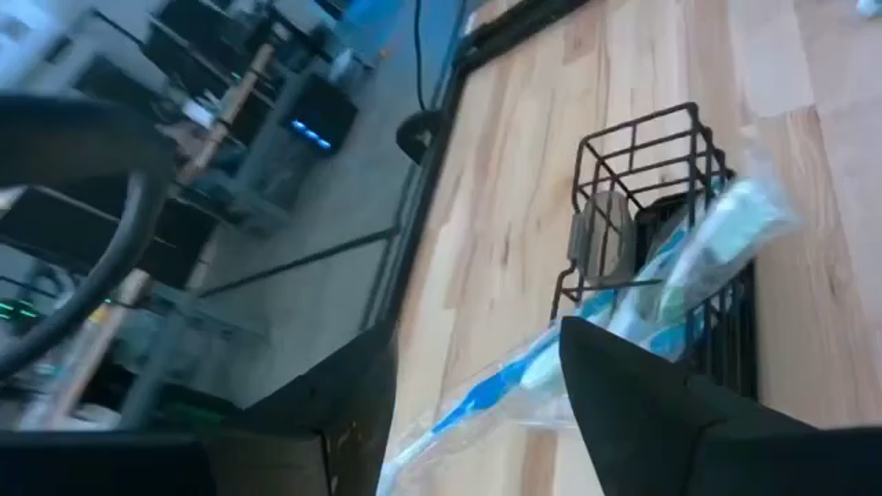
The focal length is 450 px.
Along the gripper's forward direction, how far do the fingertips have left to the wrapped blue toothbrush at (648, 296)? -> ~9.9 centimeters
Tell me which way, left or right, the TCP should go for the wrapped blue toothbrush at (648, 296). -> right
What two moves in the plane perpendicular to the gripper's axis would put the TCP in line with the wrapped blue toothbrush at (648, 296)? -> right: 8.9 centimeters and down: 3.9 centimeters
